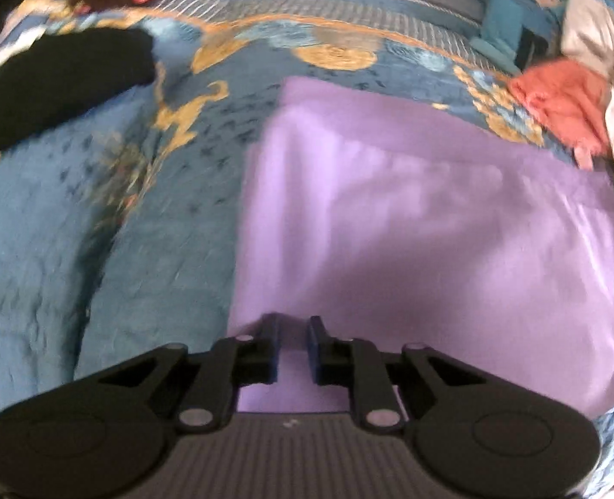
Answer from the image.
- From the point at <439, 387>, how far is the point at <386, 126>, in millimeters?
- 190 millimeters.
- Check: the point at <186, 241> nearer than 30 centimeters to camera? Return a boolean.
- True
